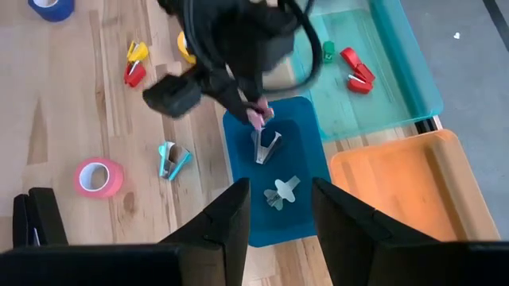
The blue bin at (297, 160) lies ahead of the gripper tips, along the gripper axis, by 27.6 cm.
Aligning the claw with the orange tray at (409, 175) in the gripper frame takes 22.6 cm right and 13.4 cm down.
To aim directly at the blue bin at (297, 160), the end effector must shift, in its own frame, down.
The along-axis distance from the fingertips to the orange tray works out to 26.6 cm.
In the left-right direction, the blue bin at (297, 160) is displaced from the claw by 5.0 cm right.
